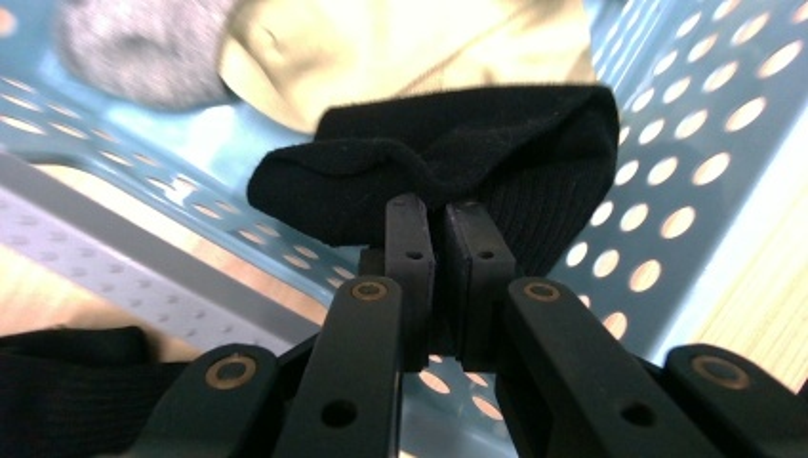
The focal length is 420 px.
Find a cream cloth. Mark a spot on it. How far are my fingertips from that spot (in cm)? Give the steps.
Where the fingertips would meet: pixel (441, 236), depth ≈ 11.2 cm
Cream cloth: pixel (401, 48), depth ≈ 15.4 cm
Ahead = object depth − fingertip depth = 15.4 − 11.2 = 4.2 cm
Right of the fingertips ≈ -1.1 cm
Down from the fingertips ≈ -6.9 cm
Distance = √(ahead² + right² + down²) = √(4.2² + (-1.1)² + (-6.9)²) = 8.2 cm
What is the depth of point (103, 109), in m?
0.151
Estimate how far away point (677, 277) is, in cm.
9.3
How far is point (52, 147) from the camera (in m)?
0.103
